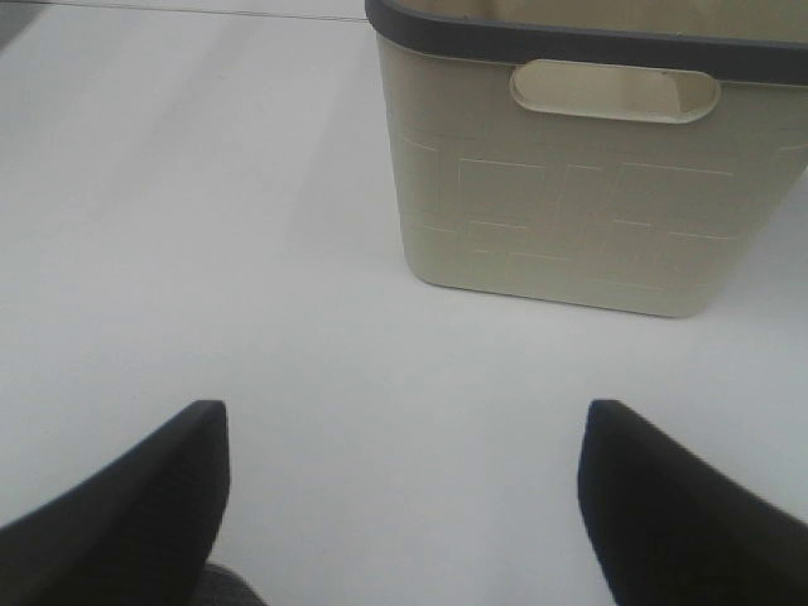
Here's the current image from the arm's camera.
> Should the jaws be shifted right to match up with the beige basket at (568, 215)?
yes
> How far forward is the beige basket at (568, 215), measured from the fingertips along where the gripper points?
Around 9.8 in forward.
